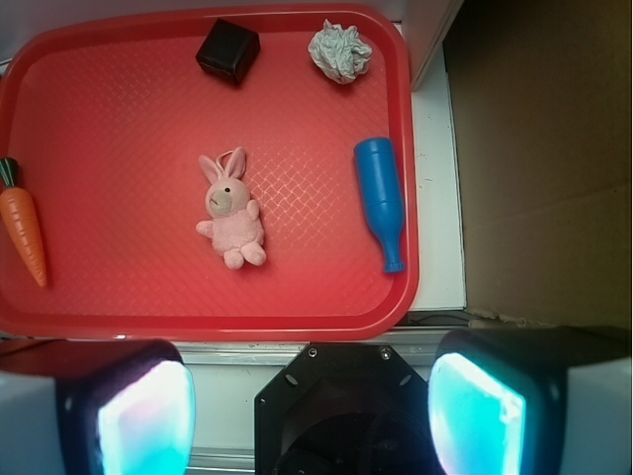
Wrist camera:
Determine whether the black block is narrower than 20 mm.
no
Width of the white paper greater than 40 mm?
yes
